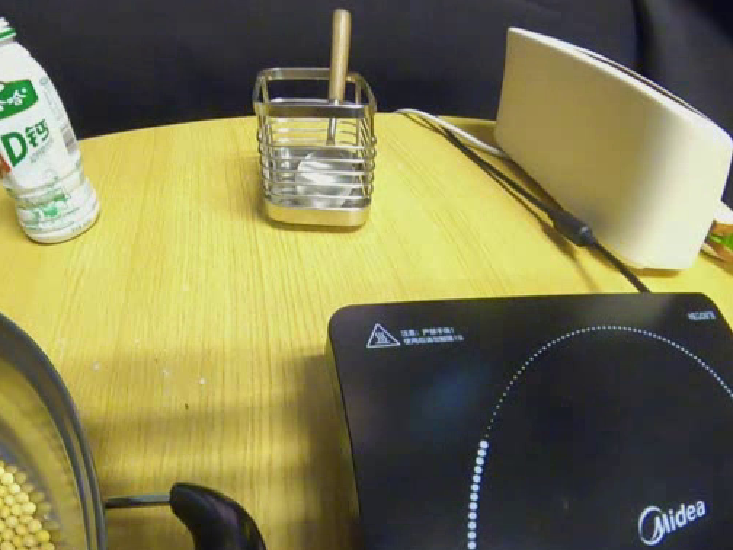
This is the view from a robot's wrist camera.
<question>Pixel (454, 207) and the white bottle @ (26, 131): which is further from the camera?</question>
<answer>Pixel (454, 207).</answer>
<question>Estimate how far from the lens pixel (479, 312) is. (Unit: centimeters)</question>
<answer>21.7 centimeters.</answer>
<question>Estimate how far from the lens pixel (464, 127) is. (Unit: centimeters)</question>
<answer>53.4 centimeters.</answer>
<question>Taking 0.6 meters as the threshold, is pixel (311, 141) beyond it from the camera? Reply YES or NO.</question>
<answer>NO.</answer>
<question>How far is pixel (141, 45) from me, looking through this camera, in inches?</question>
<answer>19.3 inches.</answer>
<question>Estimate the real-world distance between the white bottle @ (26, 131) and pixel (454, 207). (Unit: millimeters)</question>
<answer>325 millimeters.</answer>
